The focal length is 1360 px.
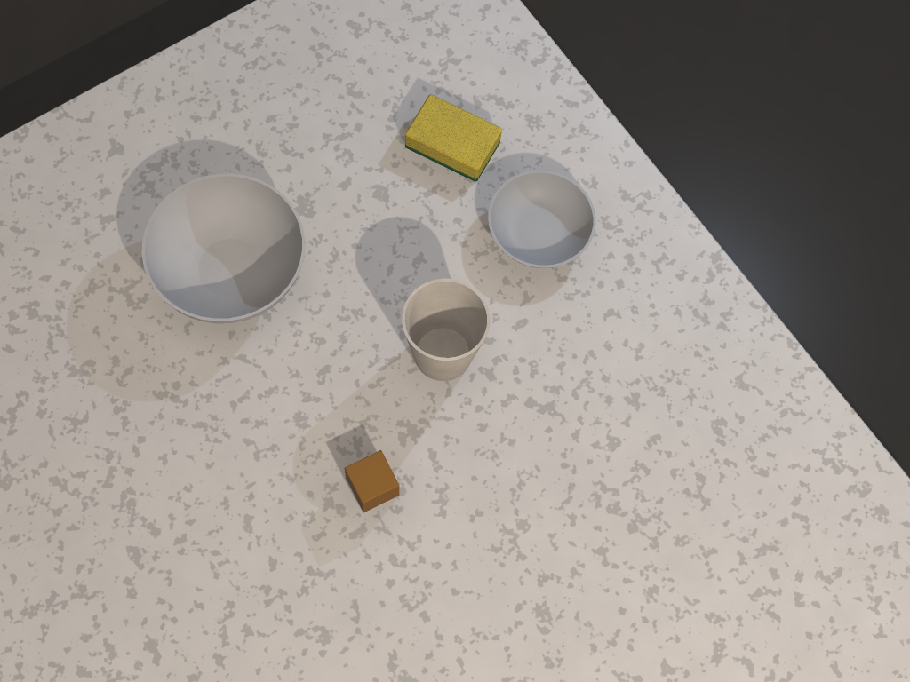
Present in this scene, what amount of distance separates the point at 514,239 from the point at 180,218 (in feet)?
1.157

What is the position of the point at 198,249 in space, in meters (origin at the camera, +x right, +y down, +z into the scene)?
(-0.270, -0.096, 1.438)

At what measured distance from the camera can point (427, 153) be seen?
4.856 ft

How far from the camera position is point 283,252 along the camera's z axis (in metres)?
1.428

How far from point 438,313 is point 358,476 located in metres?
0.190

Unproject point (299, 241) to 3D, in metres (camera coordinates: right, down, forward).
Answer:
(-0.159, -0.102, 1.403)

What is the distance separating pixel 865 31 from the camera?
7.564 feet

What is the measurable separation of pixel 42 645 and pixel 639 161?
2.612 ft

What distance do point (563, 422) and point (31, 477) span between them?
1.753 ft

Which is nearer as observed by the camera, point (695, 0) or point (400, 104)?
point (400, 104)

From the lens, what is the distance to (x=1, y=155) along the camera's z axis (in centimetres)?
147.3

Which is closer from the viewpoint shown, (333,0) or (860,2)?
(333,0)

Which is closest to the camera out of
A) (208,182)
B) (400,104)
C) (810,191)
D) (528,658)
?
(528,658)

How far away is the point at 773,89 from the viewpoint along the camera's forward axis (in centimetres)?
225.8

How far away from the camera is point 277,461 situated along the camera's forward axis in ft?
4.480

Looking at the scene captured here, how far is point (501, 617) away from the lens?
131.9cm

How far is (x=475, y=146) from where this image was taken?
1.466 metres
